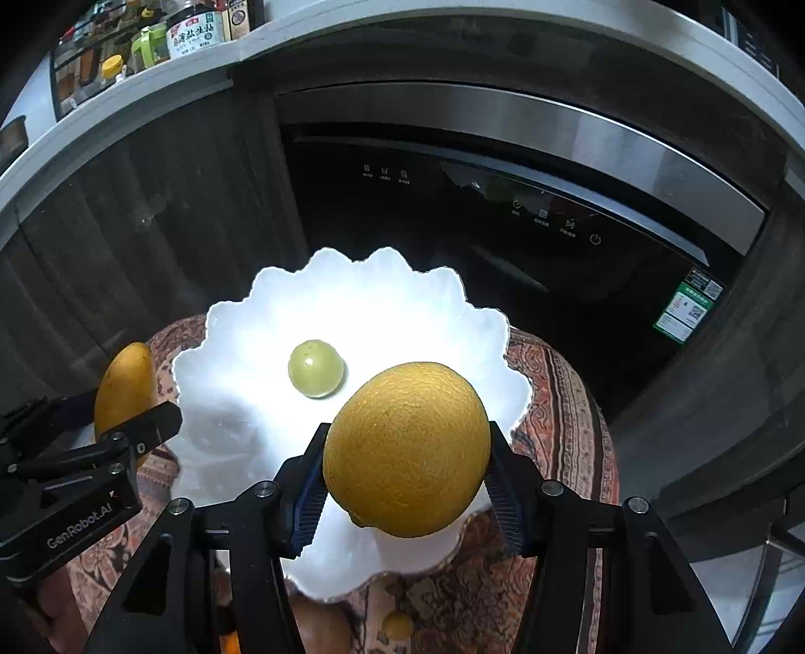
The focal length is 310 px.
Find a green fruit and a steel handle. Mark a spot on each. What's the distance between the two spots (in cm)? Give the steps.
Green fruit: at (316, 368), depth ≈ 24.4 cm
Steel handle: at (503, 120), depth ≈ 21.1 cm
Difference across the image ≈ 26.9 cm
Depth difference = 24.4 - 21.1 = 3.3 cm
Distance = √(difference across the image² + depth difference²) = √(26.9² + 3.3²) = 27.1 cm
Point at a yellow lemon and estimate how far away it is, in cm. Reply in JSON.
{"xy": [407, 447], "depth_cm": 8.0}
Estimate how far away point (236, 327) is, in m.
0.264
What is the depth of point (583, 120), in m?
0.168
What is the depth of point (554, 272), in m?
0.297
